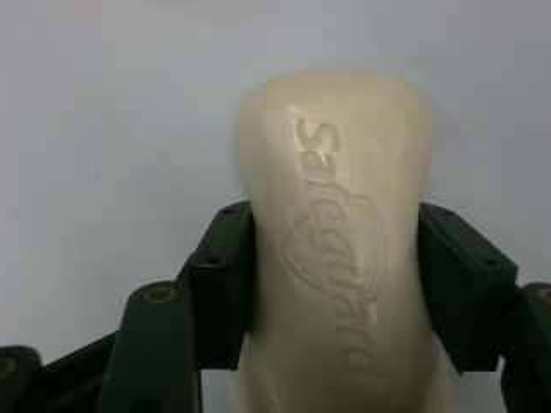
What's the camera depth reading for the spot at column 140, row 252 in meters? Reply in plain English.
Maybe 0.115 m.
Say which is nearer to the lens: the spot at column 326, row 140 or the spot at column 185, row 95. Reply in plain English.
The spot at column 326, row 140 is closer.
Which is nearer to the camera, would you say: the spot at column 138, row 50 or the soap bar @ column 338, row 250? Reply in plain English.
The closer one is the soap bar @ column 338, row 250.
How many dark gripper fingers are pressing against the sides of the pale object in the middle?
Two gripper fingers.
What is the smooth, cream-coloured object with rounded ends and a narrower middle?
It is a bar of Safeguard soap.
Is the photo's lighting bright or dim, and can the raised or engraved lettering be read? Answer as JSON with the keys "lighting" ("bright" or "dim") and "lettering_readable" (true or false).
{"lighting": "dim", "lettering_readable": true}
